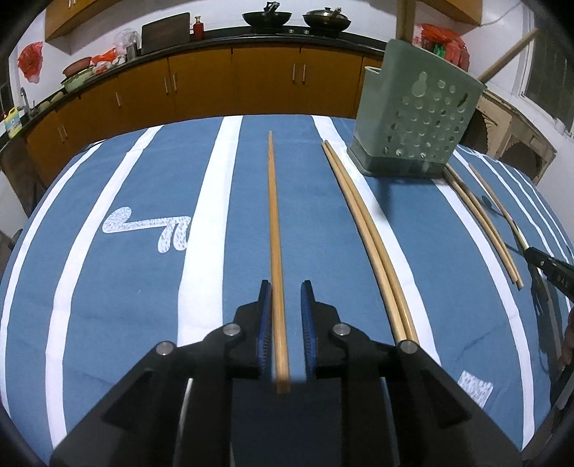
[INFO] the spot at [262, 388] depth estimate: 9.4cm
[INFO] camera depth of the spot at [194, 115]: 116.0cm
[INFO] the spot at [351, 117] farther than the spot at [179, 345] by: 117.3cm
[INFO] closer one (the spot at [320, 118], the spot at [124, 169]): The spot at [124, 169]
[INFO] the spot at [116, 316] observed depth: 10.7cm
